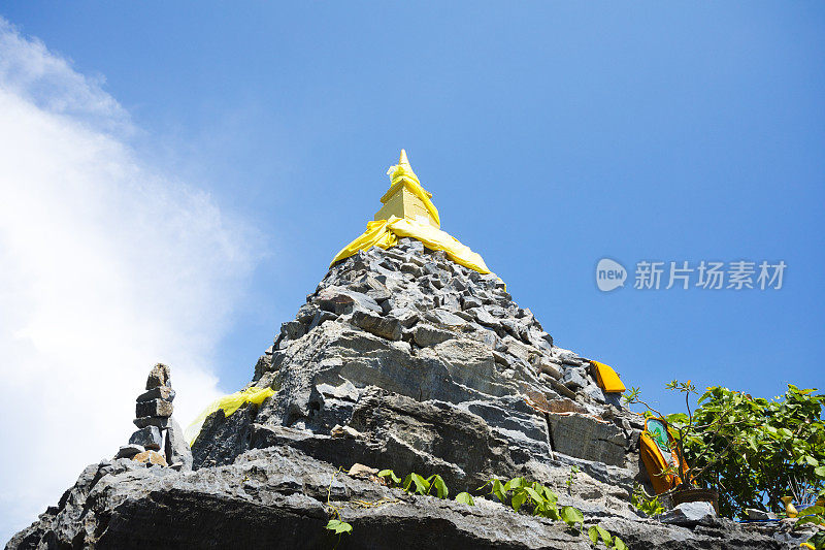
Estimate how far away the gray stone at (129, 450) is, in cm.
656.6
